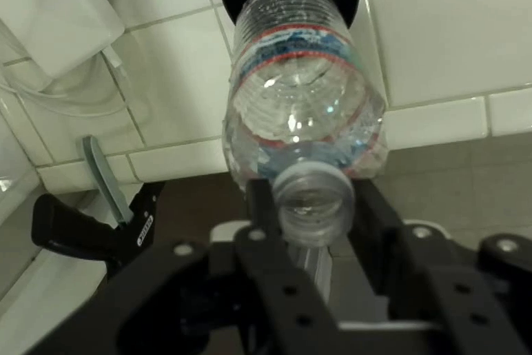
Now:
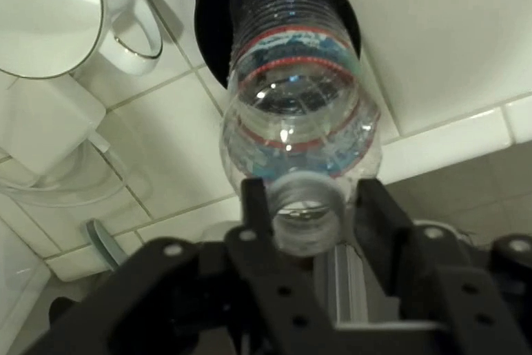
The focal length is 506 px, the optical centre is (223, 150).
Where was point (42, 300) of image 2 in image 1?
[28, 200]
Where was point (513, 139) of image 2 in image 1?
[489, 131]
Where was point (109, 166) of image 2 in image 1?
[116, 85]
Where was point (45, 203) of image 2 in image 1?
[49, 110]
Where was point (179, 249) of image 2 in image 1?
on the gripper
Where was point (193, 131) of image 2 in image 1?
[200, 67]
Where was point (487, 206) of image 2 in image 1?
[462, 231]
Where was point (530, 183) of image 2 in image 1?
[508, 217]
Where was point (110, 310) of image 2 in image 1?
on the gripper
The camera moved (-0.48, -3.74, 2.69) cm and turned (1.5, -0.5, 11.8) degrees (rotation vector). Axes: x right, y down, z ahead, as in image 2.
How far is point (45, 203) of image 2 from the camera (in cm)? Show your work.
Same point in image 1: (49, 110)
Lens distortion: small
Corrected for the turn = (49, 110) rotated by (-1.5, 0.5, -11.8) degrees = (51, 159)
Disparity in y = 159 - 203 = -44 px
Pixels from centre = 159 - 150 = 9 px
Depth = (focal length * move down - pixels from centre * move ahead) / disparity = (506 * (-3.74) - 9 * 2.69) / (-44) = (-1892.44 - 24.21) / (-44) = -1916.65 / (-44) = 43.6 cm
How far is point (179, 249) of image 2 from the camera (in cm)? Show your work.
Same point in image 1: it moves with the camera, so can't triangulate
Depth by eye ~ 11.9 cm
